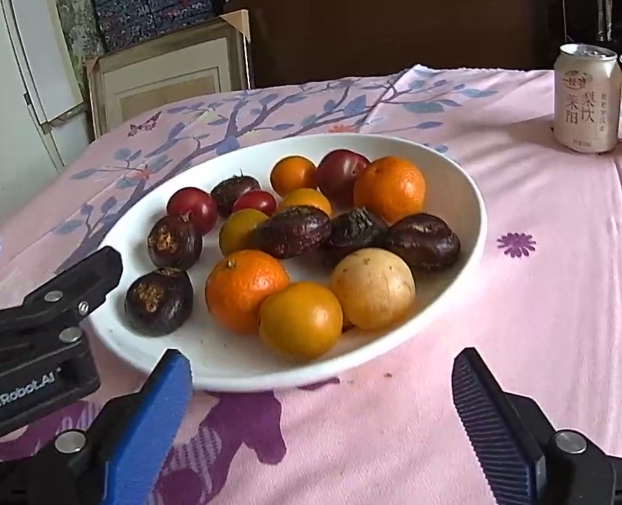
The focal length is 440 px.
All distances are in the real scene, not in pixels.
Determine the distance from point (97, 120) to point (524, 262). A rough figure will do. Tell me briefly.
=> roughly 1489 millimeters
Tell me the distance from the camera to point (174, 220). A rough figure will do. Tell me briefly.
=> It's 282 millimeters away.
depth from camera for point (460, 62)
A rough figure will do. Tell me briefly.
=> It's 989 millimeters away.
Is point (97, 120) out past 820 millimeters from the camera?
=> yes
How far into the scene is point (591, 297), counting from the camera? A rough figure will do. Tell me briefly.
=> About 203 millimeters from the camera.
